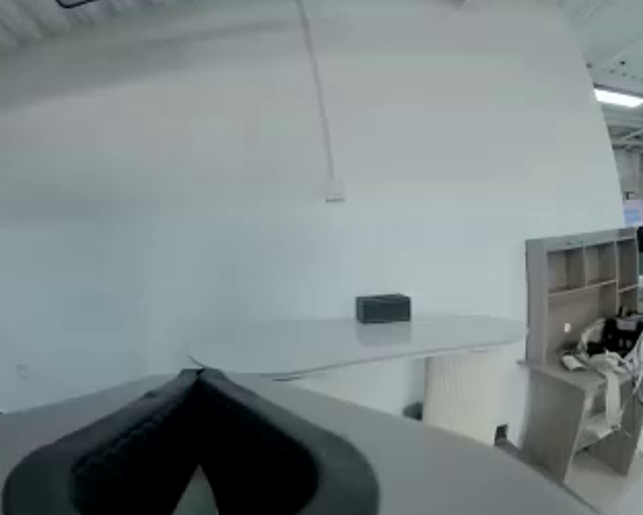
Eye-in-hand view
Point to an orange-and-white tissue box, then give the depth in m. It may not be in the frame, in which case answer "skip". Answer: skip
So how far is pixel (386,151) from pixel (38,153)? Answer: About 1.96 m, straight-line.
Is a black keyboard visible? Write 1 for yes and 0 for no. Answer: 0
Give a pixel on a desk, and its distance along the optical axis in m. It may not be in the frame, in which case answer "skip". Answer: (359,345), 1.09 m
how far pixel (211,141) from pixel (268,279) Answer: About 0.74 m, straight-line.
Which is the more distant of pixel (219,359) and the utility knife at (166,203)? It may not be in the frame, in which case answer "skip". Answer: skip
